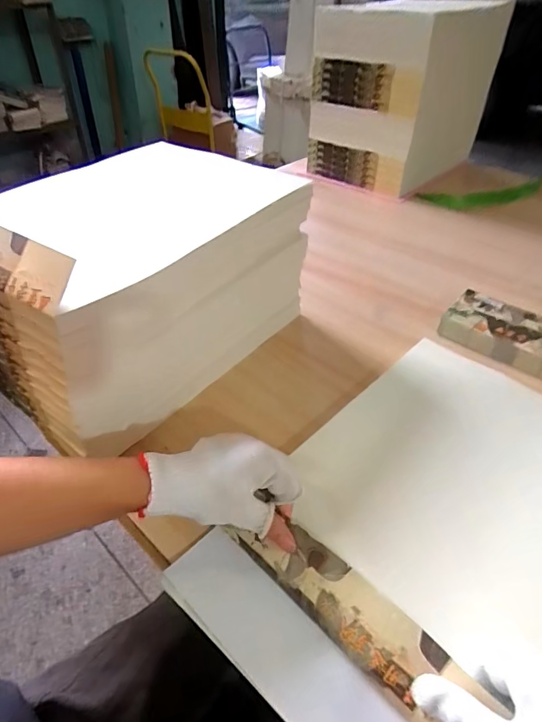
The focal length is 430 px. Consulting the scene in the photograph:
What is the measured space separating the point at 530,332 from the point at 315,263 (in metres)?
0.343

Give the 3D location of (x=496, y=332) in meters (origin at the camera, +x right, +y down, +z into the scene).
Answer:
(0.300, -0.038, 0.598)

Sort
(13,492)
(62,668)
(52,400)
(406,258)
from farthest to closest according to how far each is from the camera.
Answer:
(406,258), (62,668), (52,400), (13,492)

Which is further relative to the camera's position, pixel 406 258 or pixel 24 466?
pixel 406 258

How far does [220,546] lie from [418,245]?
675 millimetres

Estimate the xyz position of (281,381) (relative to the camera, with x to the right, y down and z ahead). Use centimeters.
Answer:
(1.3, 2.6, 54.8)

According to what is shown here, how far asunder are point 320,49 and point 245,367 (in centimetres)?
79.7

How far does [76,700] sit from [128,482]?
0.256 m

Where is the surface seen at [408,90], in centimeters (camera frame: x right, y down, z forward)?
(26.6, -52.7, 87.5)

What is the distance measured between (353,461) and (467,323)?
0.292 metres

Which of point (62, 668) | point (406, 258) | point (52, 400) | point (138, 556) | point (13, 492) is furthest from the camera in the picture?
point (138, 556)

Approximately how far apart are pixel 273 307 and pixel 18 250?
0.326 m

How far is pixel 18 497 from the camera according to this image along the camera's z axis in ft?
1.004

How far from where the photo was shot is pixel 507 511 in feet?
1.347

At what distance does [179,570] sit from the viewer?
368 millimetres

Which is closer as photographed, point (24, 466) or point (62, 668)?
point (24, 466)

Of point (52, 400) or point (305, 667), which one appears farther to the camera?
point (52, 400)

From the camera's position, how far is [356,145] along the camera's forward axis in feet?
3.352

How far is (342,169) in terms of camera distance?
1065mm

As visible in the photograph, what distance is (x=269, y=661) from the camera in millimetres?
318

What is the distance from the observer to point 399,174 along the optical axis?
971mm

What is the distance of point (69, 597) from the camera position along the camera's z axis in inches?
43.29

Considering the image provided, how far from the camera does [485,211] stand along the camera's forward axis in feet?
3.137
